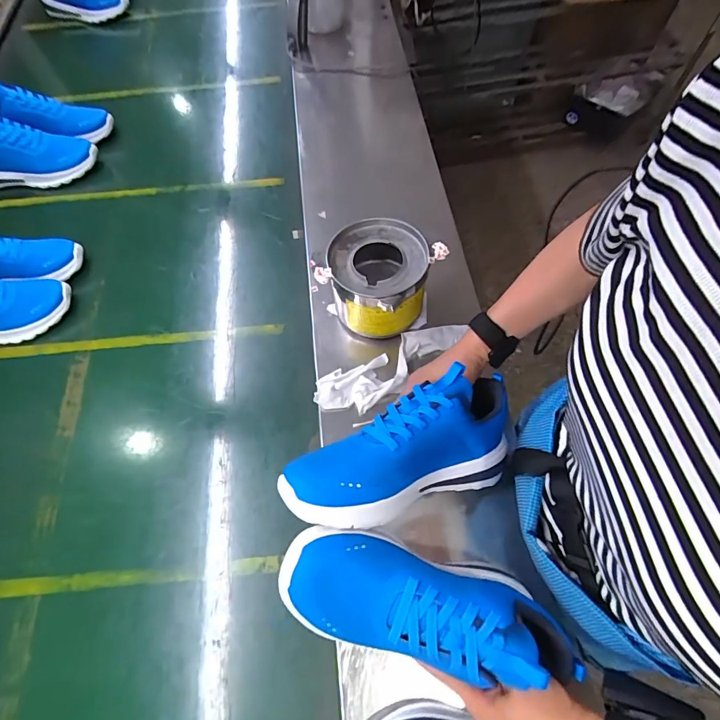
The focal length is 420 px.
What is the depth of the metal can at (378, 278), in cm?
63.1
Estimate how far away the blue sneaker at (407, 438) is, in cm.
42.3
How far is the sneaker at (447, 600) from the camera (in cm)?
37.4
